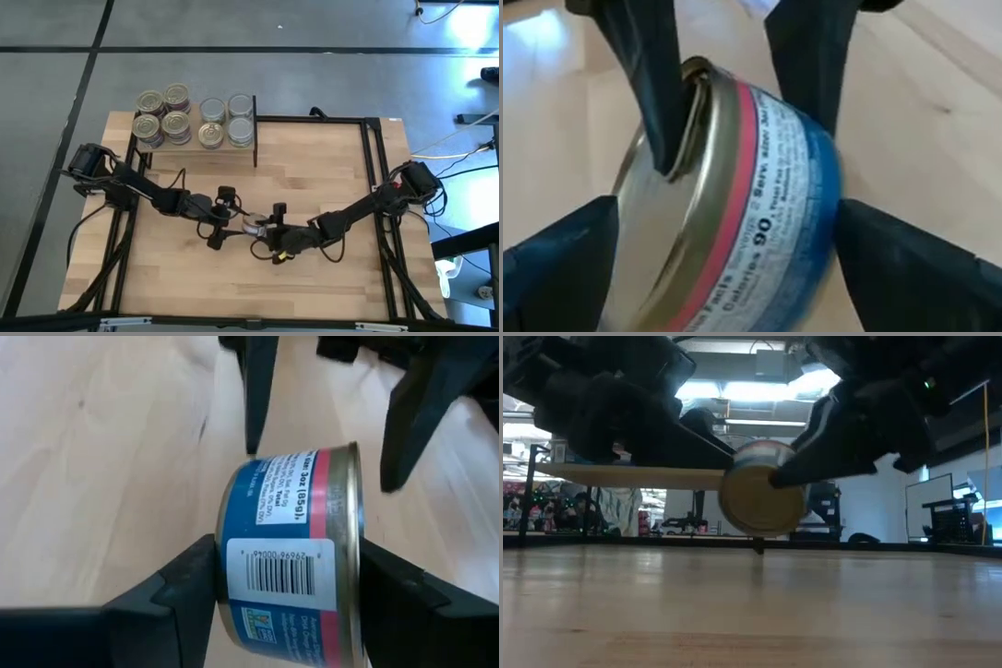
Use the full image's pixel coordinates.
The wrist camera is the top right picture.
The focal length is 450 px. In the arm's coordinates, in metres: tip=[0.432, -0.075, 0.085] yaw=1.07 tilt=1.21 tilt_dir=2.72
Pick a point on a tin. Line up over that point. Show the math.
Tin: at (723, 226)
Where the gripper would land: (728, 217)
Error right in the picture ≈ 0.000 m
Error up in the picture ≈ -0.006 m
Picture right, in the arm's axes = (cos(yaw), sin(yaw)) = (cos(1.07), sin(1.07)) = (0.480, 0.877)
Picture up, in the arm's axes = (-sin(yaw), cos(yaw)) = (-0.877, 0.480)
Move = error right × picture right + error up × picture up = 0.000 × (0.480, 0.877) + (-0.006) × (-0.877, 0.480) = (0.005, -0.003) m
Goal = tip + move = (0.432, -0.075) + (0.005, -0.003) = (0.437, -0.078) m
Distance to move = √(0.005² + (-0.003)²) = 0.006 m
Lined up before the move (within 0.02 m)? 0.006 < 0.02, so yes
